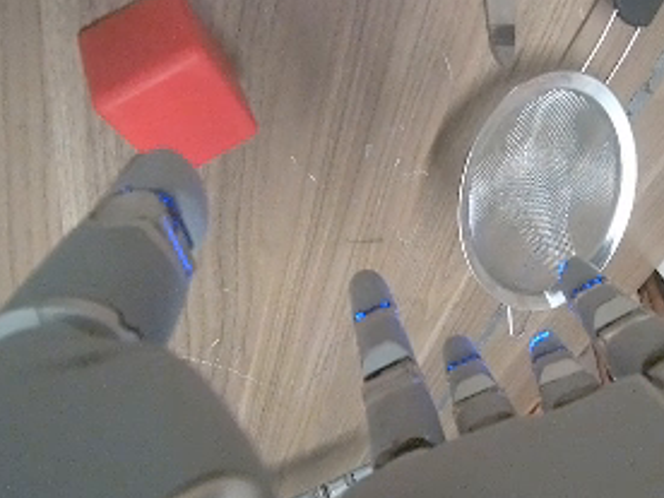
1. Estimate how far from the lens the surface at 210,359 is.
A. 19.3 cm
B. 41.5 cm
B. 41.5 cm
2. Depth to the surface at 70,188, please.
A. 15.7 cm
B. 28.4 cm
B. 28.4 cm
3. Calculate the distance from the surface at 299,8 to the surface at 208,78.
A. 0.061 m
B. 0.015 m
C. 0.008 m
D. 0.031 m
A. 0.061 m
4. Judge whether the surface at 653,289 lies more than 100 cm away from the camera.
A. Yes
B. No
B. No
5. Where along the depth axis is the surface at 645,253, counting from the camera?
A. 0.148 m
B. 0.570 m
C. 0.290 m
B. 0.570 m
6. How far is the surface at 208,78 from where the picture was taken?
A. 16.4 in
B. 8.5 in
B. 8.5 in
